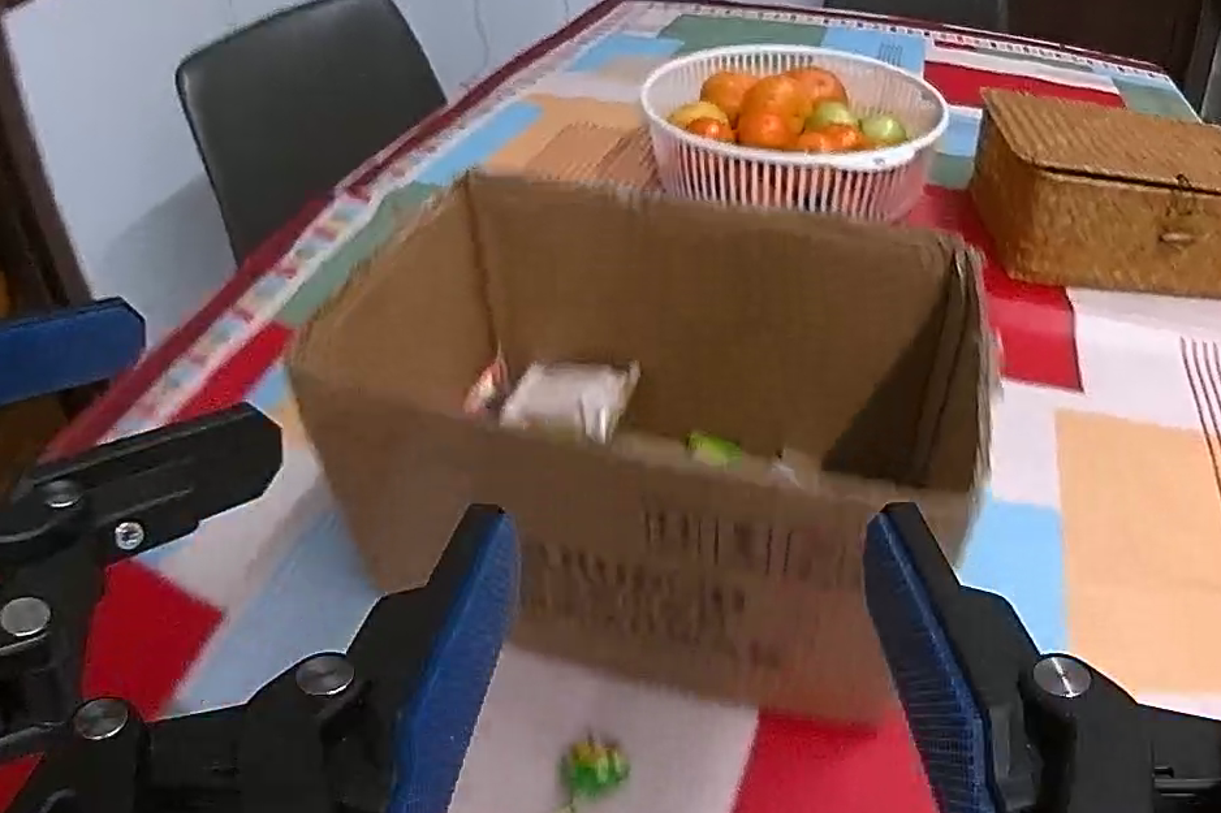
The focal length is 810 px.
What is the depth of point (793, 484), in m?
0.206
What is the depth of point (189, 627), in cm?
31.2
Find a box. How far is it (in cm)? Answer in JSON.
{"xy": [827, 340], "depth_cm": 35.2}
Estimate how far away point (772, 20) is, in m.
1.090
